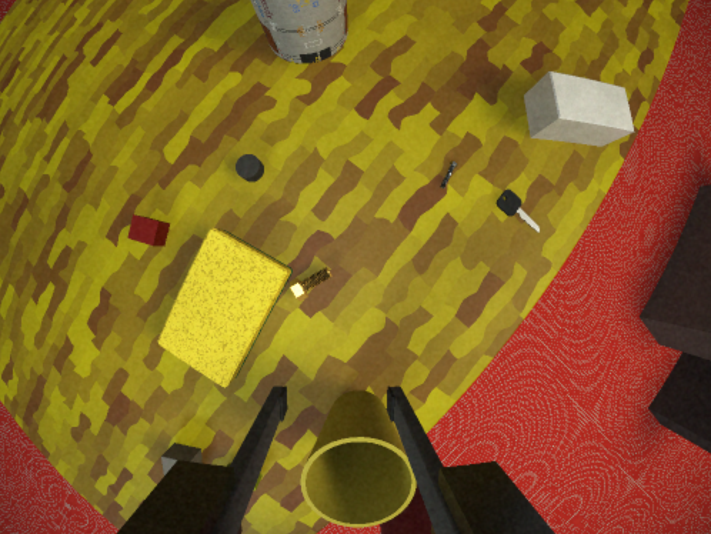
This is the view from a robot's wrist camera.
the spot at pixel (459, 279) rearward offset from the cup at pixel (357, 467):
0.042 m
the key at pixel (513, 207) distance from viewpoint:
0.291 m
distance the cap at pixel (250, 167) to the block at pixel (149, 230):
0.103 m
the cap at pixel (250, 167) depth:
0.278 m
the sponge at pixel (223, 306) distance from lens:
0.268 m
the block at pixel (149, 230) camera distance:
0.274 m
